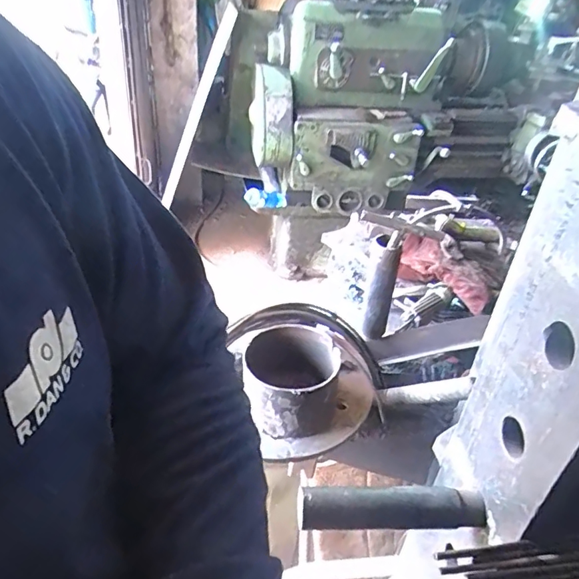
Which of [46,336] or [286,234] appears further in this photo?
[286,234]

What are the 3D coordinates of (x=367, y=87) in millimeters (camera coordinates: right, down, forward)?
(307, -792, 1913)

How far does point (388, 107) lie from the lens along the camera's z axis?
1.902 m

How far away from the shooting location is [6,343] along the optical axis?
0.587ft

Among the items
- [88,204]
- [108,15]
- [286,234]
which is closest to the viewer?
[88,204]

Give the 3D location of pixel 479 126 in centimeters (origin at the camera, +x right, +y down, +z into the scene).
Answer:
(81.7, -69.9, 209.6)

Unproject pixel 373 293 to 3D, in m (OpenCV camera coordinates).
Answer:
(0.122, 0.005, 0.712)

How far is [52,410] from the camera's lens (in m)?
0.198

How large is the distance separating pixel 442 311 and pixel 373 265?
0.744ft

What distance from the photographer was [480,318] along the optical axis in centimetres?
75.0

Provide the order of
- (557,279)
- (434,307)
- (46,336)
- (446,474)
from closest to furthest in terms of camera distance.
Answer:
(46,336), (557,279), (446,474), (434,307)

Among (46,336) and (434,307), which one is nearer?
(46,336)

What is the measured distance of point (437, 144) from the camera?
204.3cm

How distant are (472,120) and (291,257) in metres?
1.016

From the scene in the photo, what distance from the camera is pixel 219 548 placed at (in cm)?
24.2

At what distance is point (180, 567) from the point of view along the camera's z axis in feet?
0.767

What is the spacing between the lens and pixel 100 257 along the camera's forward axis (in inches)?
9.31

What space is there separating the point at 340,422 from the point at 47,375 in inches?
17.62

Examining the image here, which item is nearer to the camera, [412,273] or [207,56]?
[412,273]

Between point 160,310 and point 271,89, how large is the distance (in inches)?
66.89

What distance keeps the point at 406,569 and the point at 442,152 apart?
1.635 metres

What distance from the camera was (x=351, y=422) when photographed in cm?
58.9

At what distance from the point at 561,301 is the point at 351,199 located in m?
1.796
